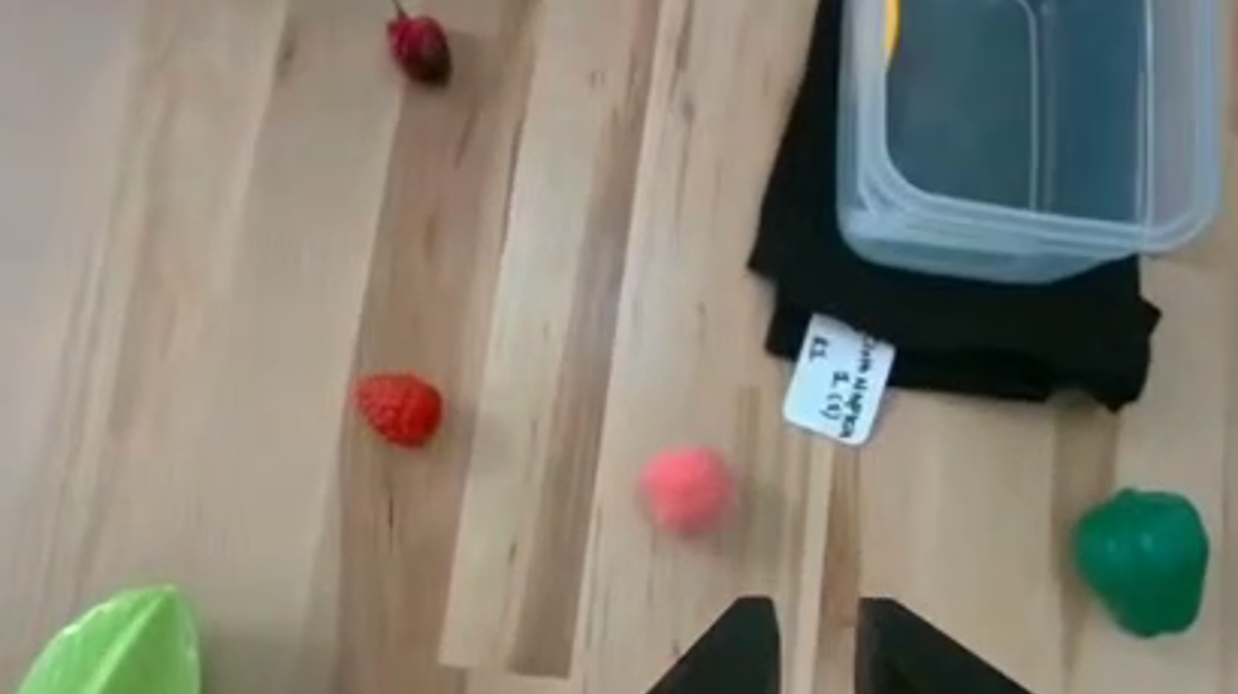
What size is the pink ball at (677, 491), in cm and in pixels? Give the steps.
Real span ≈ 3.1 cm
Edges: (641, 491), (732, 491)
Span in the image = 732 - 641 = 91 px
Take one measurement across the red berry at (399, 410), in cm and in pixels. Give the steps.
Real span ≈ 2.6 cm
Edges: (360, 410), (442, 410)
Span in the image = 442 - 360 = 82 px
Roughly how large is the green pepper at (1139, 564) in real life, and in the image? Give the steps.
Real span ≈ 5.3 cm
Edges: (1135, 632), (1145, 493)
Span in the image = √((1145 - 1135)² + (632 - 493)²) = 139 px
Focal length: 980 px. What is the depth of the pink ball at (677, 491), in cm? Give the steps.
Distance = focal length · real span / span in the image = 980 · 3.1 / 91 = 33.4 cm
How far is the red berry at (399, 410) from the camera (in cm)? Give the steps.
Distance = focal length · real span / span in the image = 980 · 2.6 / 82 = 31.1 cm
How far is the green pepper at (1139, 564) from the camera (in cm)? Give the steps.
Distance = focal length · real span / span in the image = 980 · 5.3 / 139 = 37.4 cm
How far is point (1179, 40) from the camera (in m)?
0.346
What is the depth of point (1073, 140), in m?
0.399
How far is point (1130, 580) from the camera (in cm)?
36.2
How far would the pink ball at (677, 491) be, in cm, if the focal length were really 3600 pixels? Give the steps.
Distance = focal length · real span / span in the image = 3600 · 3.1 / 91 = 122.6 cm
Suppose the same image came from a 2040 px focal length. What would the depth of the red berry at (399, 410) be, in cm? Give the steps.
Distance = focal length · real span / span in the image = 2040 · 2.6 / 82 = 64.7 cm
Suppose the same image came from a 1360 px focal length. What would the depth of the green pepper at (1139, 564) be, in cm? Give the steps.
Distance = focal length · real span / span in the image = 1360 · 5.3 / 139 = 51.9 cm
